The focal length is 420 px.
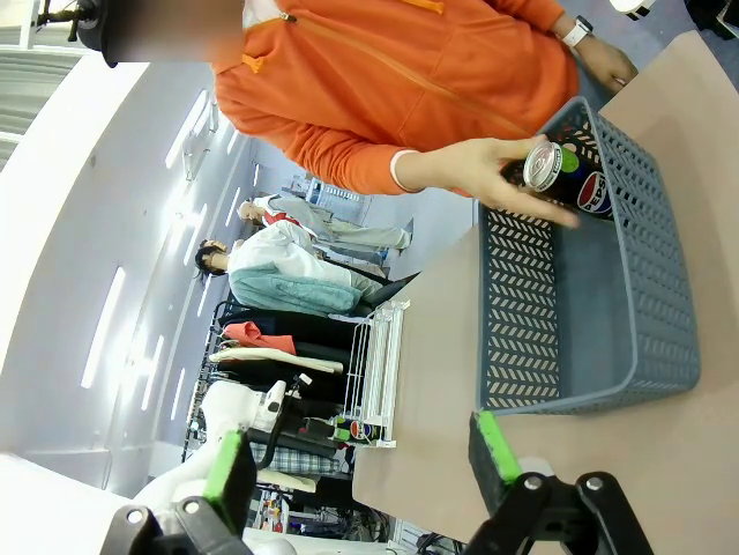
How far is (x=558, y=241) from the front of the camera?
1.693 ft

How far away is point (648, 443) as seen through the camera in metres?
0.31

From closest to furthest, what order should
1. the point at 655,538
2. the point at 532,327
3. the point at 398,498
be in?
the point at 655,538 < the point at 532,327 < the point at 398,498

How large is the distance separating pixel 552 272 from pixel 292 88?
0.43 metres

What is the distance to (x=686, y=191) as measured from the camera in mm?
319

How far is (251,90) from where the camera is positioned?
560 millimetres

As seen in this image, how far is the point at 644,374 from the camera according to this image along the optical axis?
9.93 inches

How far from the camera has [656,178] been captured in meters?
0.34

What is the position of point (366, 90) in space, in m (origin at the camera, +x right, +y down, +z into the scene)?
(0.005, -0.278, 0.543)

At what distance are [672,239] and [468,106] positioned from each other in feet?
1.14

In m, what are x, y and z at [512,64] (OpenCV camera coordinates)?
(0.210, -0.319, 0.510)

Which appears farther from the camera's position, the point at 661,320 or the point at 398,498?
the point at 398,498

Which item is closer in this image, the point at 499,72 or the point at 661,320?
the point at 661,320

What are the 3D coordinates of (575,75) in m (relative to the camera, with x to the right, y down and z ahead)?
(0.331, -0.335, 0.541)

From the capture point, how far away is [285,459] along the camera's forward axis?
5.641ft

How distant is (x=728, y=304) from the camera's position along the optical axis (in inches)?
10.08

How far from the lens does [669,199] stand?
1.120ft

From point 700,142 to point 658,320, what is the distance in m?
0.20

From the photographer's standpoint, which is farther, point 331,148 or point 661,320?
point 331,148

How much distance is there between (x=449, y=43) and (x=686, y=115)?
0.32 m

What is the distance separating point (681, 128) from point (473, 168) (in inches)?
9.41

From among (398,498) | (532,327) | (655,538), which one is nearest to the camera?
(655,538)

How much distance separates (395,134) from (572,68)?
0.30 m
